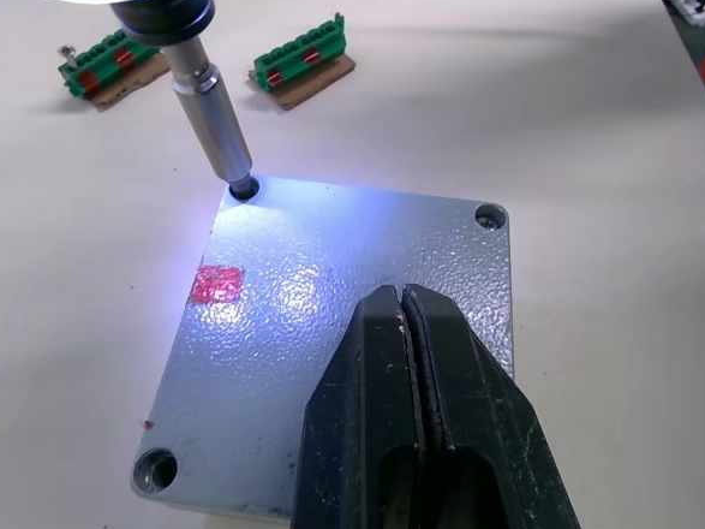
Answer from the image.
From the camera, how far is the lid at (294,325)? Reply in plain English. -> Its depth is about 0.099 metres.
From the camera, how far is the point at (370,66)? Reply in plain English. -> Its depth is about 0.212 metres.
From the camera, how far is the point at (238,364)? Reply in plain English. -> Its depth is about 0.094 metres.
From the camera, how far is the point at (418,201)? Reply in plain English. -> Its depth is about 0.116 metres.
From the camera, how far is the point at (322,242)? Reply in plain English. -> Its depth is about 0.109 metres.
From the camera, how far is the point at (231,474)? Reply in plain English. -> Its depth is about 0.085 metres.
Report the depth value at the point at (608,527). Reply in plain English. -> It's roughly 0.111 metres from the lens.
